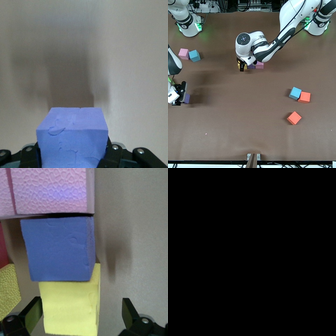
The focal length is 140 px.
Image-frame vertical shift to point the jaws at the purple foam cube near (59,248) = up
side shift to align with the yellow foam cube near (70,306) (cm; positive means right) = -1.0
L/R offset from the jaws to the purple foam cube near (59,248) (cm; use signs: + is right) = -1.8
